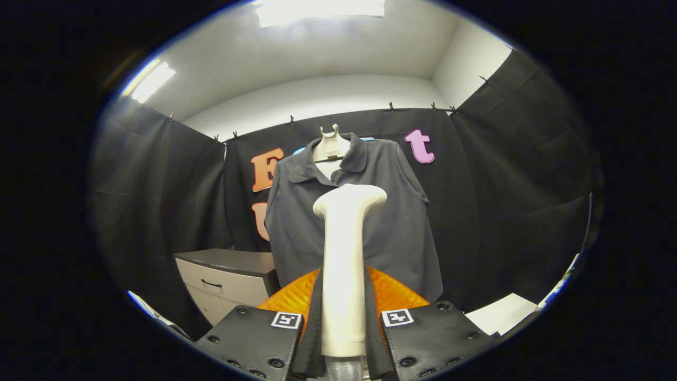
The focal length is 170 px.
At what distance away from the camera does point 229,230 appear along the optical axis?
1.137 meters

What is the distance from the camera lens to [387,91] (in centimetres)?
176.9

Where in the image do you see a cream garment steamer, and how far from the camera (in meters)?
(345,254), 0.117 meters

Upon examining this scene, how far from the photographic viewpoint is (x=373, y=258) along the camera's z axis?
0.383m

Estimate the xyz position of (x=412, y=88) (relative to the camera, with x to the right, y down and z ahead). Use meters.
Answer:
(0.951, -1.729, 1.789)

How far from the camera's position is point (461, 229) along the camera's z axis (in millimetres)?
881

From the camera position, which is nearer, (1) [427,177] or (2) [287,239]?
(2) [287,239]

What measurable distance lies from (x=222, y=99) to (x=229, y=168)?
1.967m

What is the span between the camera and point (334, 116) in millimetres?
1195

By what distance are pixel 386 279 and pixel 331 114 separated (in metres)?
1.370

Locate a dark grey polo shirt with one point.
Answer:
(391, 211)

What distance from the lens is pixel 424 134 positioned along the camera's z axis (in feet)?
3.474

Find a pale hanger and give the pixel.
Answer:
(330, 142)

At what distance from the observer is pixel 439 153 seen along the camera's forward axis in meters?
1.016

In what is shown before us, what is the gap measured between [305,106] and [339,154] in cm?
168.7

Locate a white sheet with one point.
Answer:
(502, 313)

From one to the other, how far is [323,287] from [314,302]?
17 millimetres

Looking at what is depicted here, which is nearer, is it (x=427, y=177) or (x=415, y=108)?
(x=427, y=177)

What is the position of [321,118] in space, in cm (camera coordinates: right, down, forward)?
(-17.0, -69.8, 120.7)

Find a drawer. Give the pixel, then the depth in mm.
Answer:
[225,280], 408 mm

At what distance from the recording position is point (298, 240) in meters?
0.420

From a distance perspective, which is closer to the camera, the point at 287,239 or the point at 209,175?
the point at 287,239
